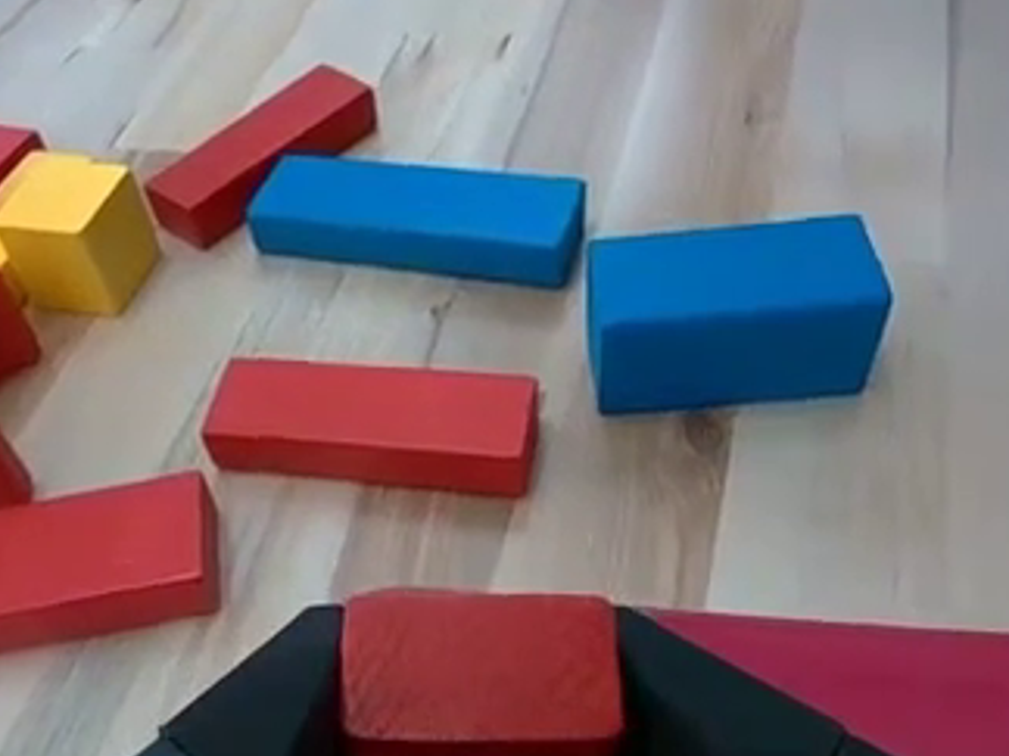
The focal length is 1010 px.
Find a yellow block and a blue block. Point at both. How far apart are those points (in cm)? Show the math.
Yellow block: pixel (70, 219), depth ≈ 26.8 cm
Blue block: pixel (362, 213), depth ≈ 27.6 cm
Offset across the image ≈ 7.8 cm
Depth offset = 27.6 − 26.8 = 0.8 cm
Straight-line distance = √(offset across the image² + depth offset²) = √(7.8² + 0.8²) = 7.8 cm
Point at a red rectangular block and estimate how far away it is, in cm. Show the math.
Location: (79, 567)
Opposite edges: (60, 499), (87, 637)
Size in the image = √((87 − 60)² + (637 − 499)²) = 141 px
Real size ≈ 3.2 cm
Depth = focal length × real size / size in the image = 1010 × 3.2 / 141 = 22.9 cm
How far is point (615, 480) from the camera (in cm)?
22.6
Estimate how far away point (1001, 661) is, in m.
0.183
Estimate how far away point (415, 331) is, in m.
0.265
